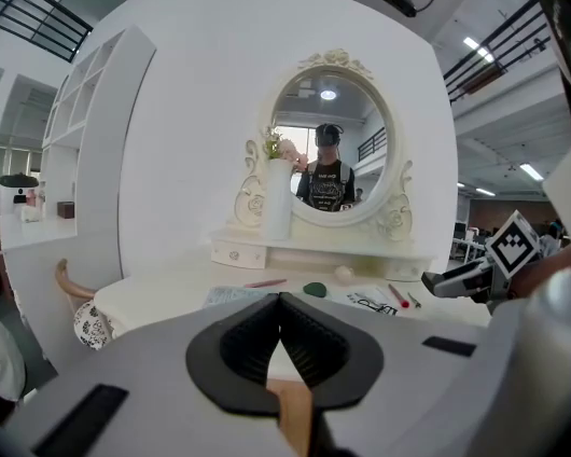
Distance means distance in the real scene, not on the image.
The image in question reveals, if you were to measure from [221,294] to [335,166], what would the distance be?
0.546 m

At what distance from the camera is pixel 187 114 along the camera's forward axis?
530 millimetres

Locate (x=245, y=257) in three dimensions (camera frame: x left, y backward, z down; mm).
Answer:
(116, -456, 83)

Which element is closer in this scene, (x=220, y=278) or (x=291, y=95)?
(x=220, y=278)

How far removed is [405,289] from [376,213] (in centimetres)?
26.8

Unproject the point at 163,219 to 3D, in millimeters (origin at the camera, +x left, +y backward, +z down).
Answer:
(535, -606, -34)

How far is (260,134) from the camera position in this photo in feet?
1.648

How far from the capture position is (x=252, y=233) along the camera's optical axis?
1.718 ft

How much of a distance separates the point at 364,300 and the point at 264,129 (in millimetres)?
585

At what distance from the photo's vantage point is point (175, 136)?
0.549 metres

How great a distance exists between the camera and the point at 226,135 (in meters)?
0.531

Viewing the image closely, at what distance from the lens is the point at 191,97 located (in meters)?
0.517

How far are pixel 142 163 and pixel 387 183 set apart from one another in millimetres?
1056

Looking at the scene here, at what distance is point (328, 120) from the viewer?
533mm

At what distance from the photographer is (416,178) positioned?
51.6 centimetres

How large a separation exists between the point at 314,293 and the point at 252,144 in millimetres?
499

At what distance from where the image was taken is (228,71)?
48.7 cm

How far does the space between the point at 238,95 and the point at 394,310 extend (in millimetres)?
833

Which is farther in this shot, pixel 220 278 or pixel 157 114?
pixel 157 114

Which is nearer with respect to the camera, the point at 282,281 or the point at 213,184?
the point at 282,281

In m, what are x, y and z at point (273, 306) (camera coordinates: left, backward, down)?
(0.008, -0.099, 0.050)
